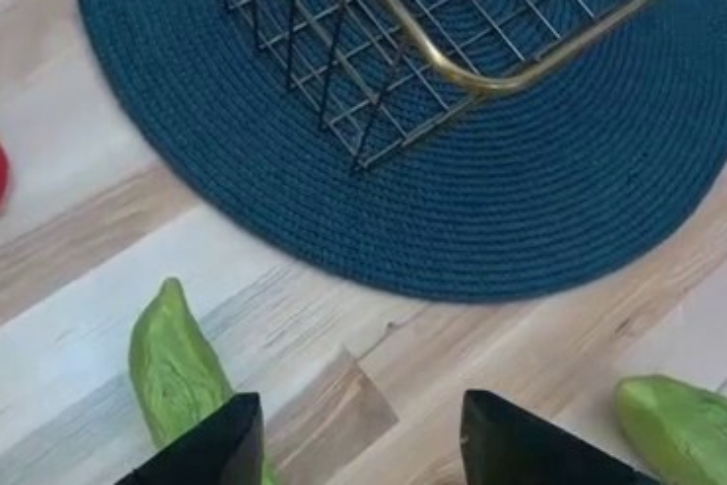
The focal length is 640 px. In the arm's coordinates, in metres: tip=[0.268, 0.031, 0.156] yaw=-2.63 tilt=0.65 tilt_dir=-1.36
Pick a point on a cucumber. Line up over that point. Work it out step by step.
Cucumber: pixel (182, 385)
Going straight down, the gripper lands at: (241, 459)
Error right in the picture ≈ -0.026 m
Error up in the picture ≈ 0.025 m
Picture right, in the arm's axes = (cos(yaw), sin(yaw)) = (cos(-2.63), sin(-2.63)) = (-0.872, -0.490)
Picture up, in the arm's axes = (-sin(yaw), cos(yaw)) = (0.490, -0.872)
Move = error right × picture right + error up × picture up = -0.026 × (-0.872, -0.490) + 0.025 × (0.490, -0.872) = (0.035, -0.009) m
New position = tip + move = (0.268, 0.031) + (0.035, -0.009) = (0.303, 0.022) m
Length of the move = √(0.035² + (-0.009)²) = 0.036 m
Lined up before moving (within 0.02 m)? 0.036 ≥ 0.02, so no
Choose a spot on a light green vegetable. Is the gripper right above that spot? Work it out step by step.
Light green vegetable: pixel (702, 442)
Going straight down, the gripper lands at: (241, 459)
Error right in the picture ≈ 0.191 m
Error up in the picture ≈ 0.007 m
Picture right, in the arm's axes = (cos(yaw), sin(yaw)) = (cos(-2.63), sin(-2.63)) = (-0.872, -0.490)
Picture up, in the arm's axes = (-sin(yaw), cos(yaw)) = (0.490, -0.872)
Move = error right × picture right + error up × picture up = 0.191 × (-0.872, -0.490) + 0.007 × (0.490, -0.872) = (-0.163, -0.100) m
New position = tip + move = (0.268, 0.031) + (-0.163, -0.100) = (0.105, -0.069) m
Length of the move = √((-0.163)² + (-0.100)²) = 0.191 m
Lined up (within 0.02 m)? 0.191 ≥ 0.02, so no
